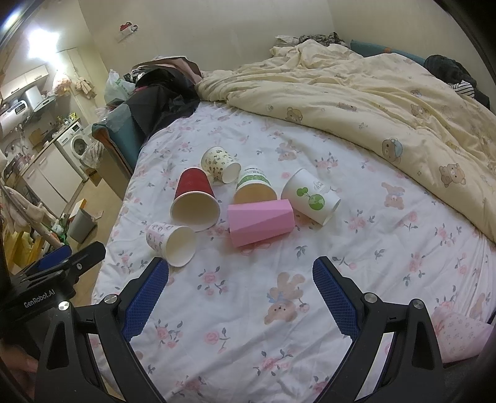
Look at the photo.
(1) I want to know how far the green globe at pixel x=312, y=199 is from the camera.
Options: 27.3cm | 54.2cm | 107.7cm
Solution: 27.3cm
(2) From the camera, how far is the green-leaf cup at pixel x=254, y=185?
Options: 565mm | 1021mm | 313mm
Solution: 313mm
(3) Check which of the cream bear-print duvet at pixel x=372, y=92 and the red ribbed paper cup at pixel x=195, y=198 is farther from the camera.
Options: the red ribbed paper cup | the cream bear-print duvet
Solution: the cream bear-print duvet
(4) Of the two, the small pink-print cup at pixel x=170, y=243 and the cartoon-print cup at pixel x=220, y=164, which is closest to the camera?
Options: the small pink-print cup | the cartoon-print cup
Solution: the small pink-print cup
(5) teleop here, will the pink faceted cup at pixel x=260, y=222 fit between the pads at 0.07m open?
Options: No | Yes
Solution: Yes
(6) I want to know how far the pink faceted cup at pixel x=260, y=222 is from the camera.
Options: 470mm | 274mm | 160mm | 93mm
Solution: 274mm
